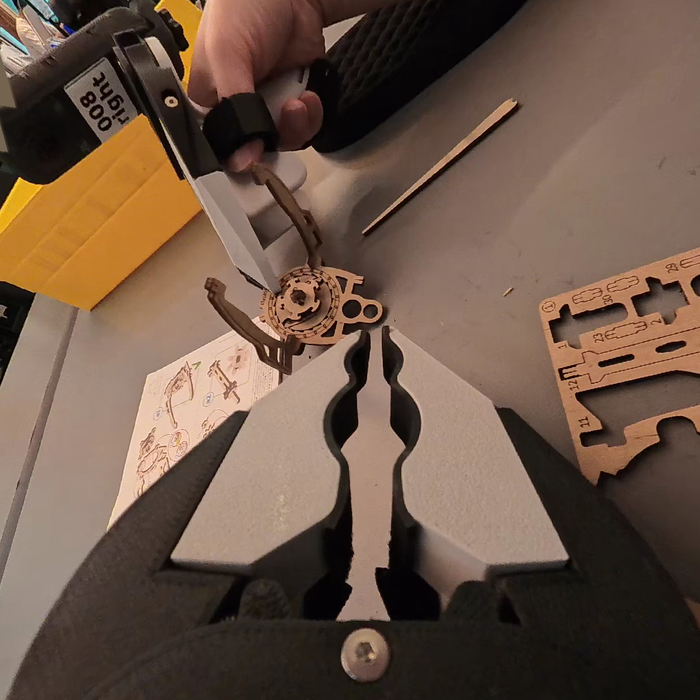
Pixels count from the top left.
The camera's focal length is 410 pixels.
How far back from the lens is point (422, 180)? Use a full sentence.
The image puts point (422, 180) at a depth of 0.231 m.
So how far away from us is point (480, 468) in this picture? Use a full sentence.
From the lens, point (480, 468) is about 0.077 m away.
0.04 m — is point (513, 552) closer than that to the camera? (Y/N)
N
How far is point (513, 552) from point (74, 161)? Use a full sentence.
The real-world distance between point (513, 552) and point (74, 161) is approximately 0.315 m.
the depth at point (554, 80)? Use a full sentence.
From the viewpoint of this photo, point (554, 80) is 0.210 m away.
